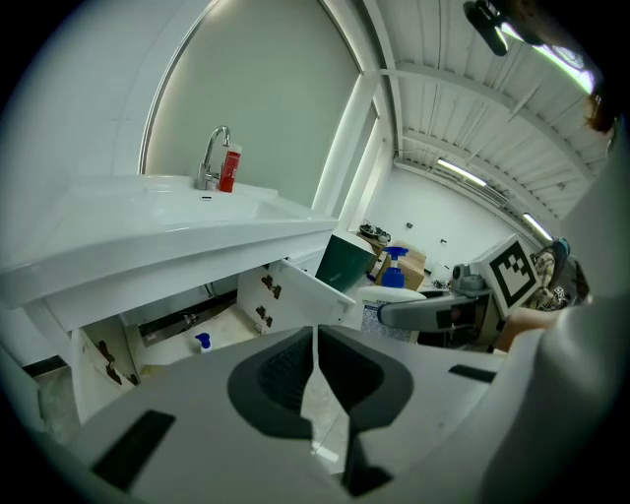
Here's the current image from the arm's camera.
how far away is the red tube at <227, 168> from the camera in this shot That's 54.4 cm.
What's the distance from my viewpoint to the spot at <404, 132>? Estimated at 237.7 cm.
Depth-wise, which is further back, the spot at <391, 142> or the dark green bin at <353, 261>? the spot at <391, 142>
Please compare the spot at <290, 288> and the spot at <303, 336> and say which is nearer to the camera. The spot at <303, 336> is closer.
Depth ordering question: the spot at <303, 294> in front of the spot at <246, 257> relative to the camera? Nope
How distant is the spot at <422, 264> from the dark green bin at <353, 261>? About 163.3 cm.
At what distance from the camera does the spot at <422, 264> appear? Approximately 198.4 cm.
